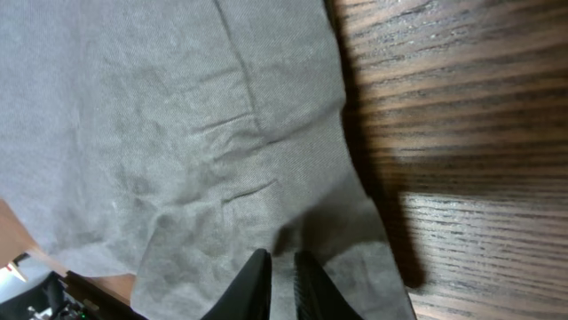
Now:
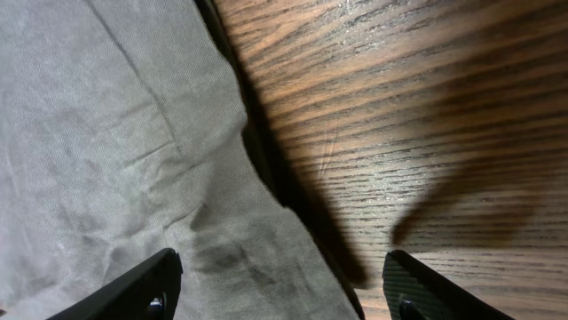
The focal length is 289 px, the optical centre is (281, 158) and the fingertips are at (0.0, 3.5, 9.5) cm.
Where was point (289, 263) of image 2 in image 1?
[354, 256]
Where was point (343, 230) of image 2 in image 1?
[412, 231]
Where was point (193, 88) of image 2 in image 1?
[285, 58]
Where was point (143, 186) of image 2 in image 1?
[207, 156]
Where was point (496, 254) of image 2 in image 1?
out of view
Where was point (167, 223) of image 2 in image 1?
[228, 197]
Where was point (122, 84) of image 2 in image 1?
[209, 45]
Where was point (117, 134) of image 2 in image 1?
[192, 99]
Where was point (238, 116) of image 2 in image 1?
[334, 95]
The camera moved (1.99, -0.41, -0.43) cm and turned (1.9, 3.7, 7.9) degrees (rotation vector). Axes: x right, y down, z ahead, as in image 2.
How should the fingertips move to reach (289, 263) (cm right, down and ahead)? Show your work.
Same point in image 1: (354, 256)
Lens distortion: small
Without the rotation = (354, 256) rotated by (-1.9, -3.7, -7.9) degrees = (348, 255)
Parallax in x = 348 - 289 = 59 px
Pixels from centre = 348 - 281 = 67 px
Depth = (focal length × move right - pixels from centre × move ahead) / parallax = (289 × 1.99 - 67 × (-0.43)) / 59 = (575.11 - (-28.81)) / 59 = 603.92 / 59 = 10.2 cm
Right of the camera = (x - centre x) × depth / focal length = (289 - 281) × 10.2 / 289 = 0.3 cm
Down from the camera = (y - centre y) × depth / focal length = (263 - 158) × 10.2 / 289 = 3.7 cm
From the fingertips = (right, down, depth) - fingertips = (0.3, 3.7, 10.2) - (0.0, 3.5, 9.5) = (0.3, 0.2, 0.7) cm
Would closing now pinch that exact spot? maybe
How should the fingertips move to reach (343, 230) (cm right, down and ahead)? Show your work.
Same point in image 1: (412, 231)
Lens distortion: small
Without the rotation = (412, 231) rotated by (-1.9, -3.7, -7.9) degrees = (400, 222)
Parallax in x = 400 - 343 = 57 px
Pixels from centre = 400 - 281 = 119 px
Depth = (focal length × move right - pixels from centre × move ahead) / parallax = (289 × 1.99 - 119 × (-0.43)) / 57 = (575.11 - (-51.17)) / 57 = 626.28 / 57 = 11.0 cm
Right of the camera = (x - centre x) × depth / focal length = (343 - 281) × 11.0 / 289 = 2.4 cm
Down from the camera = (y - centre y) × depth / focal length = (230 - 158) × 11.0 / 289 = 2.7 cm
From the fingertips = (right, down, depth) - fingertips = (2.4, 2.7, 11.0) - (0.0, 3.5, 9.5) = (2.4, -0.8, 1.5) cm
Would closing now pinch that exact spot? no
